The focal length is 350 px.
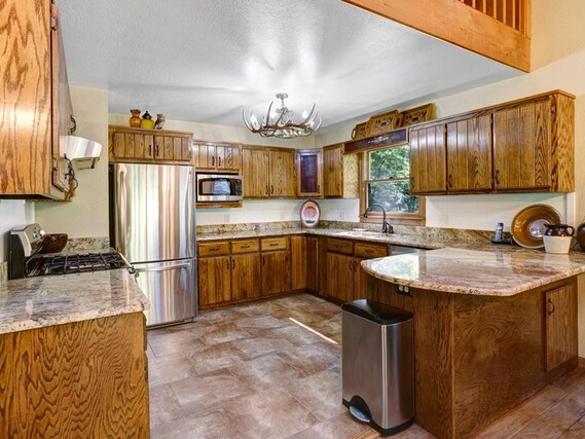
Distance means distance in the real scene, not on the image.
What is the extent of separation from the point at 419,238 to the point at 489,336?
2.03 meters

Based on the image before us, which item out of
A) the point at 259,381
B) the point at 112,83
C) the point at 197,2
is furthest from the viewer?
the point at 112,83

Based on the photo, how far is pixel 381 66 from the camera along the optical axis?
2.96 m

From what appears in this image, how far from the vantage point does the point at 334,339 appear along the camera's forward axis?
3.37 m

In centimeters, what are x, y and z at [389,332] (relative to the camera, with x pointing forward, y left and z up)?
(195, -54, -63)

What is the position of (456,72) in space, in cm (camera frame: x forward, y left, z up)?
(309, -146, 130)

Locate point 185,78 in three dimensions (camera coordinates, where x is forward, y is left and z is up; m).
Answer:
(3.14, 0.97, 1.28)

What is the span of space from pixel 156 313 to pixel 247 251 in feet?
4.41

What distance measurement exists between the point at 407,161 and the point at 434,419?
3070 mm

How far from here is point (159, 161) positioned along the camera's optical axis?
3.99 meters

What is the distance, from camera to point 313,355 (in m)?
3.04

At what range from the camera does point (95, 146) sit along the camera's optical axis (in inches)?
81.3

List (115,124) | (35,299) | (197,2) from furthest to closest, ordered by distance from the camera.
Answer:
(115,124)
(197,2)
(35,299)

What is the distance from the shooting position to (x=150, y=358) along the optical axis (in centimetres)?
301

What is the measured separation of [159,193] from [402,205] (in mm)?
2918

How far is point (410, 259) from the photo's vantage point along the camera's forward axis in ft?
8.16

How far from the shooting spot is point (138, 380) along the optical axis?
147 cm

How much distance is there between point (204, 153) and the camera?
15.2 ft

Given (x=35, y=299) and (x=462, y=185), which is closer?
(x=35, y=299)

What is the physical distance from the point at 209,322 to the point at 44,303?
8.39ft

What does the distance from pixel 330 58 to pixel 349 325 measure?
2.05 m

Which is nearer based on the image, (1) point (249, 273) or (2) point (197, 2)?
(2) point (197, 2)
